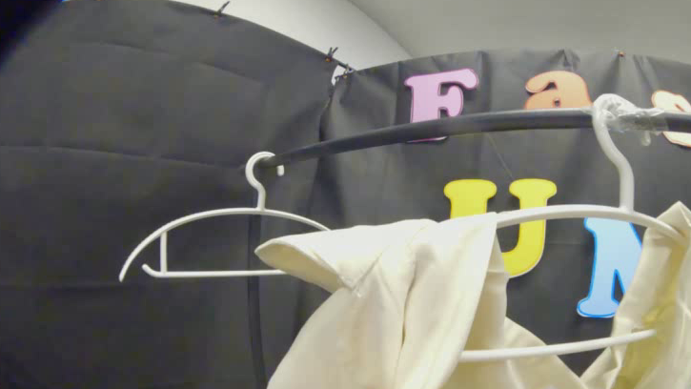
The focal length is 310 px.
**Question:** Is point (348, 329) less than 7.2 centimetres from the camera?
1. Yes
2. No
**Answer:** 2

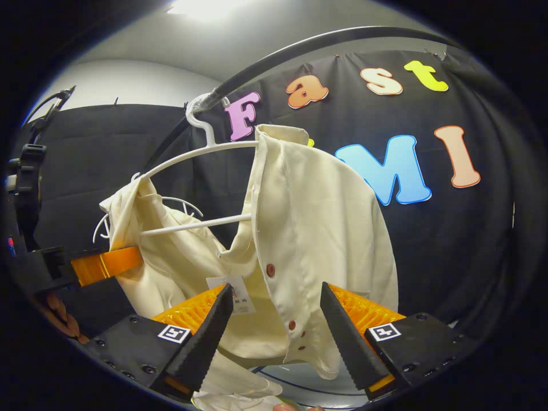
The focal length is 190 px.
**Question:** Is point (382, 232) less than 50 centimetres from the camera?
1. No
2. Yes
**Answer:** 2

